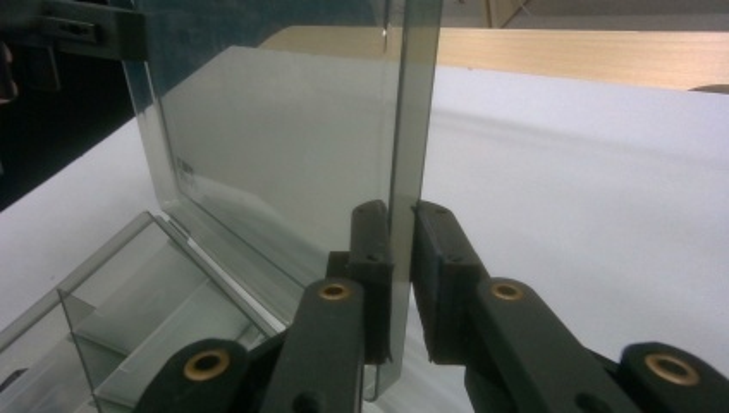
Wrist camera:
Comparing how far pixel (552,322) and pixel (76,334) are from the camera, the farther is pixel (76,334).
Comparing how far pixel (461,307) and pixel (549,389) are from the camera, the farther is pixel (461,307).
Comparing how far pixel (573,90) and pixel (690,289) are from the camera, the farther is pixel (573,90).
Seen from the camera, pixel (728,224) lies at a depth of 6.0 in.
